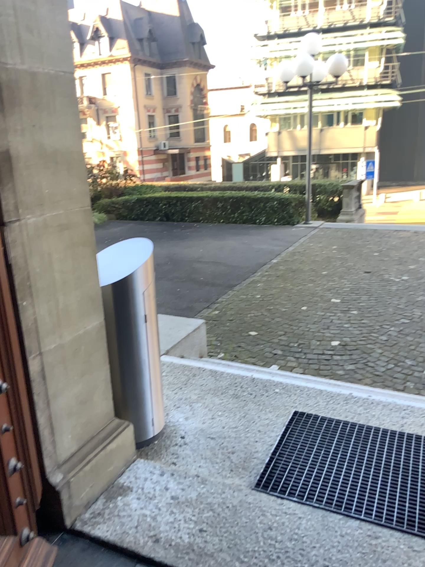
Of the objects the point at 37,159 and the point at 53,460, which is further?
the point at 53,460

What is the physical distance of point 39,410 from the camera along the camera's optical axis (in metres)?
1.82

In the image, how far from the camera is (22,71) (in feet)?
5.30

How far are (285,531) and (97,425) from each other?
95cm

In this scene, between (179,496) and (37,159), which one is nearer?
(37,159)

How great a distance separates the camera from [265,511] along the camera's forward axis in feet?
6.48

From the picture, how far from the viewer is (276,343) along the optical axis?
4742 mm

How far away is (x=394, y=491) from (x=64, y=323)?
1.59 m

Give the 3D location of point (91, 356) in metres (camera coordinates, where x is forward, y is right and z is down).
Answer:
(2.12, -0.55, 0.36)

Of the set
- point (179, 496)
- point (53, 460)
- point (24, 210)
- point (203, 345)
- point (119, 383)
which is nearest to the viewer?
point (24, 210)

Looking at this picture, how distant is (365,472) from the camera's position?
2182 millimetres

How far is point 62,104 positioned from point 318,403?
214cm

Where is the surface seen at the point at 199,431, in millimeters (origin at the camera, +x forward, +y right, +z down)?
(2592, -68, 853)

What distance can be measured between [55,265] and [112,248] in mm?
711

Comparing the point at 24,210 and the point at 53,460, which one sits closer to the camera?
the point at 24,210

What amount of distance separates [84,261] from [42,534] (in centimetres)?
111

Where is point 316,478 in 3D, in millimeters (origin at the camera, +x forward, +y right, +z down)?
(2154, 482, 923)

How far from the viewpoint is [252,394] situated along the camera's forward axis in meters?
2.96

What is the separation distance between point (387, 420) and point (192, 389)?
46.5 inches

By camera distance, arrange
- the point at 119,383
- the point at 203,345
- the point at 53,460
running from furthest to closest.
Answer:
1. the point at 203,345
2. the point at 119,383
3. the point at 53,460

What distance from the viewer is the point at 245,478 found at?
2.19m

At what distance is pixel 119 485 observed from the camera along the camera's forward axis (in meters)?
2.17

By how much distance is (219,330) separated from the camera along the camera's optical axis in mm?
4996
